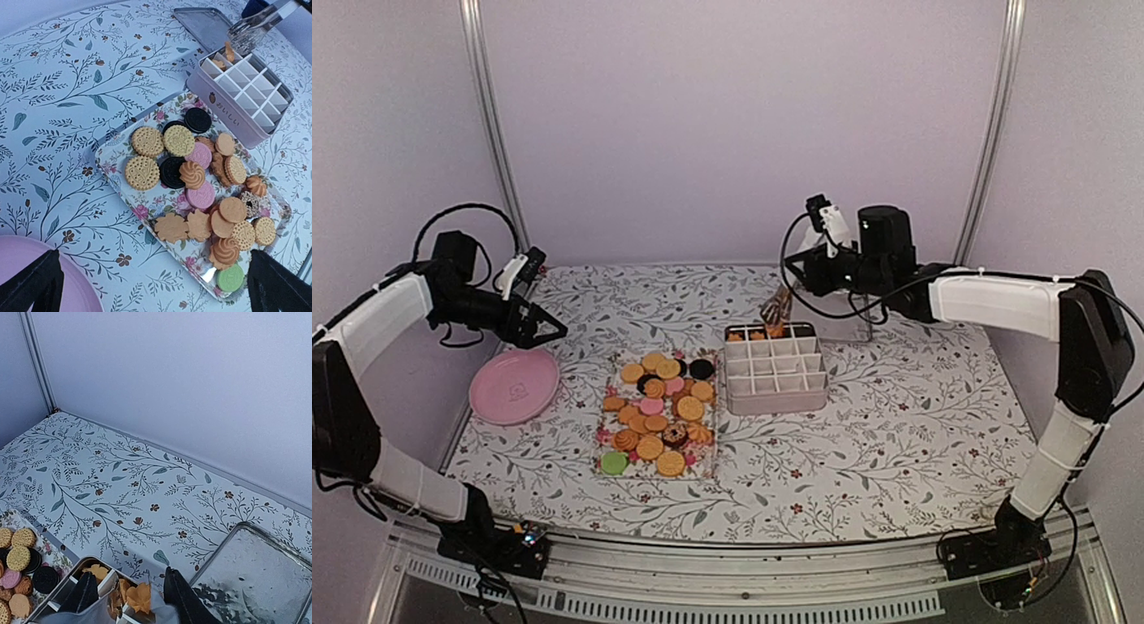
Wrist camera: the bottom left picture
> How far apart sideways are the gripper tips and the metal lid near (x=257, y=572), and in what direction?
About 198 millimeters right, I think.
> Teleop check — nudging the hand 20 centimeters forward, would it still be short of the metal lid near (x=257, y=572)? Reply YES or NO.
NO.
